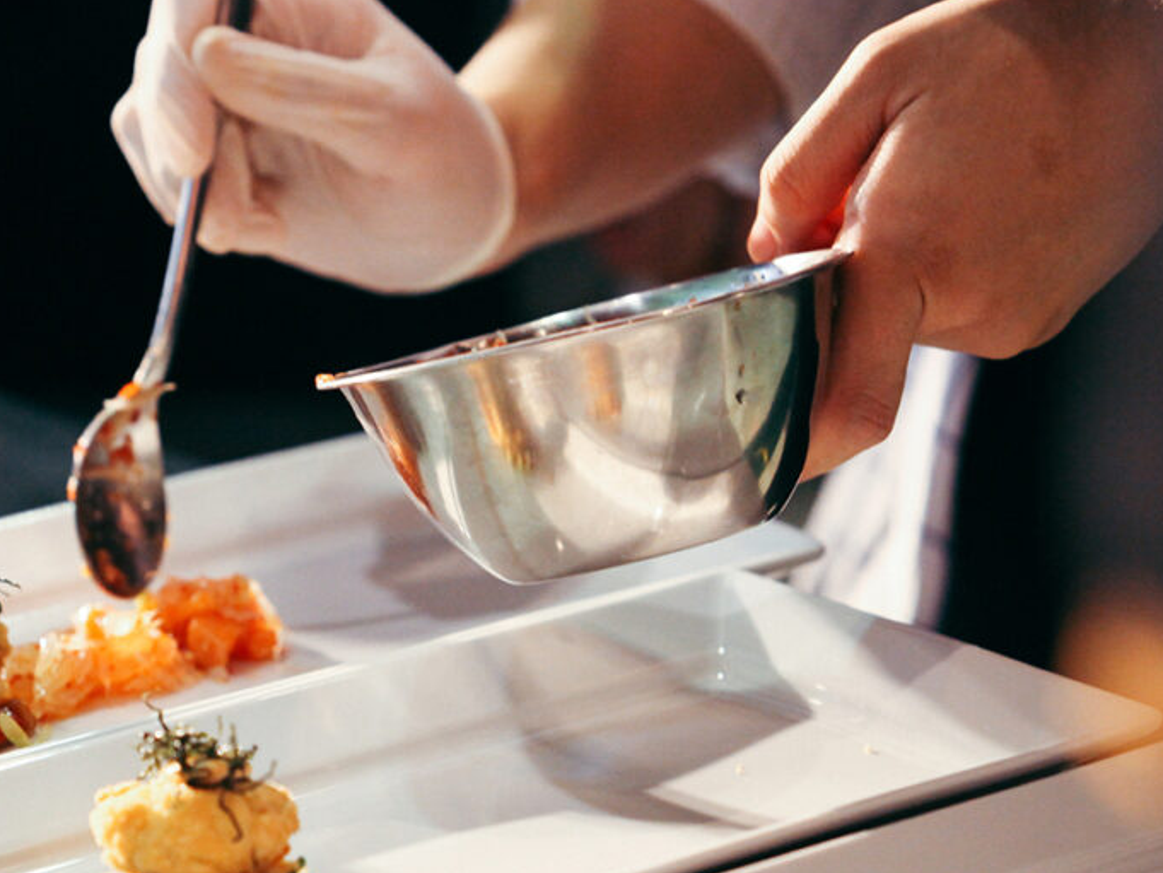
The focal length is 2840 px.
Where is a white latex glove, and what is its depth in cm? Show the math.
Location: (315, 132)
Endpoints: (147, 33), (504, 236)
Size in pixels = sqrt((504 - 147)^2 + (236 - 33)^2) = 411 px
Actual size: about 12.8 cm
Depth = focal length * actual size / size in pixels = 2840 * 12.8 / 411 = 88.4 cm
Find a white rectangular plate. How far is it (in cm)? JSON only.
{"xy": [407, 805], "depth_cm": 66.1}
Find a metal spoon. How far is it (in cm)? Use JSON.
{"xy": [132, 414], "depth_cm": 81.0}
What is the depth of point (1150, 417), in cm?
84.4
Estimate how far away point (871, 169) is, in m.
0.657
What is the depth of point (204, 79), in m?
0.829
